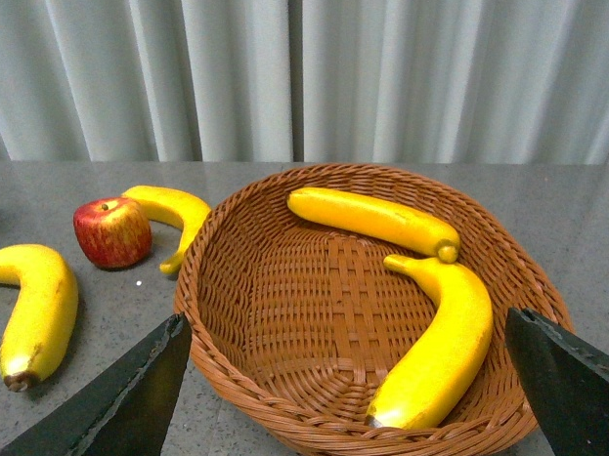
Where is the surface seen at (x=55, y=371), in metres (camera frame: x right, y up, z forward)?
(-0.181, -0.105, 0.279)

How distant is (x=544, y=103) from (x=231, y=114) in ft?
1.651

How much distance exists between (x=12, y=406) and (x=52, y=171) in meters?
0.480

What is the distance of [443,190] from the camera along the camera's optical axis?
0.392 m

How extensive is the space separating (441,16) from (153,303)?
0.556m

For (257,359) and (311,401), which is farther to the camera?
(257,359)

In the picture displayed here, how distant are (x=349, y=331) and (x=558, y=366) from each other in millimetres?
228

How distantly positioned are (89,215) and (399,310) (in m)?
0.295

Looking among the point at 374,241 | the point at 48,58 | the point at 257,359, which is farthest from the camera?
the point at 48,58

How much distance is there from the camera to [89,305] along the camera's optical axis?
0.343 metres

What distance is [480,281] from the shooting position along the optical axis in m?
0.295

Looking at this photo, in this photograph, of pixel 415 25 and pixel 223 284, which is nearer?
pixel 223 284

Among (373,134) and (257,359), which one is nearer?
(257,359)

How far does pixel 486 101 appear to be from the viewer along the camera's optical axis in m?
0.630

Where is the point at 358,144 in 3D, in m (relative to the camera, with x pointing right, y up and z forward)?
(0.093, 0.146, 0.680)

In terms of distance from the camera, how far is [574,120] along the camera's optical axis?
64.4 centimetres

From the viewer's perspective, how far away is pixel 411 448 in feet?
0.530

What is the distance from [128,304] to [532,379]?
332 mm

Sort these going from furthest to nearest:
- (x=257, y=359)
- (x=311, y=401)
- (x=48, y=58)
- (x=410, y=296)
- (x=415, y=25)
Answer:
(x=48, y=58) > (x=415, y=25) > (x=410, y=296) > (x=257, y=359) > (x=311, y=401)

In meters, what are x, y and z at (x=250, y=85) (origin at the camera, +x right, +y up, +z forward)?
(-0.087, 0.231, 0.632)

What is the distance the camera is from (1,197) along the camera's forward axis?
0.540 m

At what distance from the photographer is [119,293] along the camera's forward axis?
358 mm

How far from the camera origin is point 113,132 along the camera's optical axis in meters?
0.658
